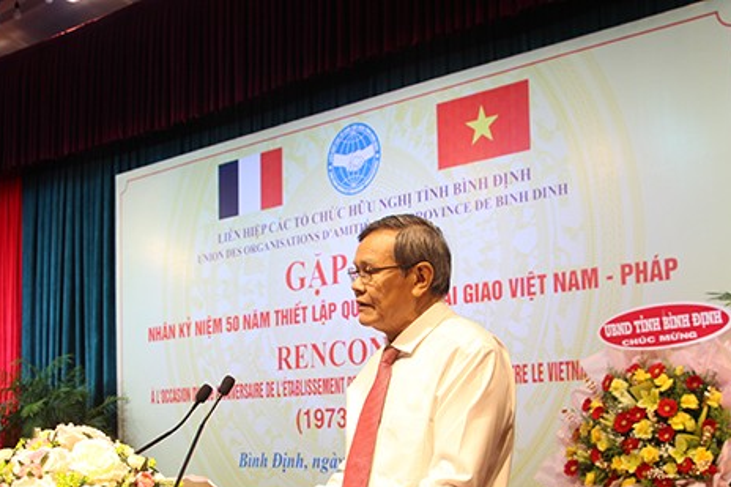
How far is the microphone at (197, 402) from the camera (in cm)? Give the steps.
Opposite edges: (139, 454), (210, 384)
True span across the line of sight ≈ 18.1 cm
Span in pixels = √((210 - 139)² + (454 - 384)²) = 100 px
Focal length ≈ 950 px
Distance = focal length · true span / span in pixels = 950 · 18.1 / 100 = 171.9 cm
